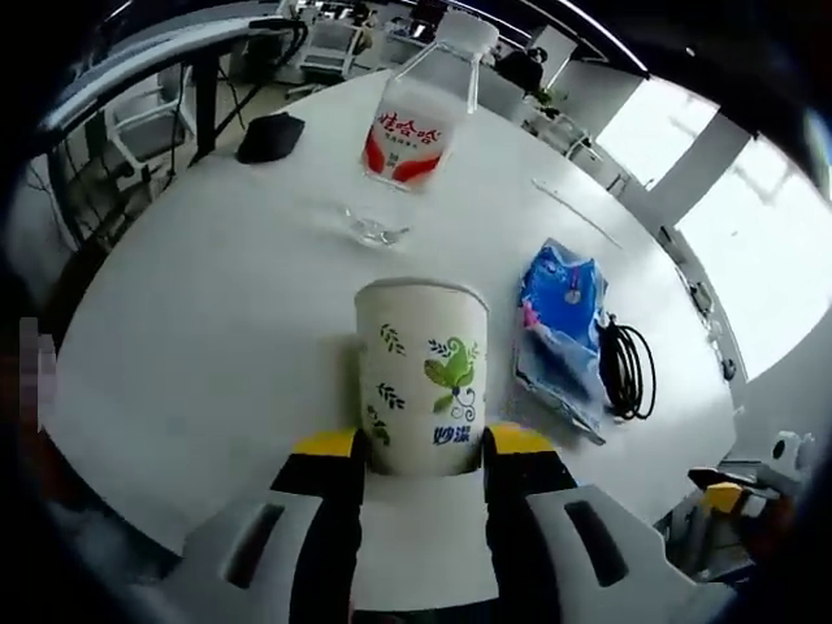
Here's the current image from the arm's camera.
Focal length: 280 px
With the gripper opened to 8.9 cm, will the paper cup at (423,328) fit between the fingers?
A. No
B. Yes
B.
Which sits closer to the camera, the blue tissue pack at (564,285) or the paper cup at (423,328), in this frame?
A. the blue tissue pack
B. the paper cup
B.
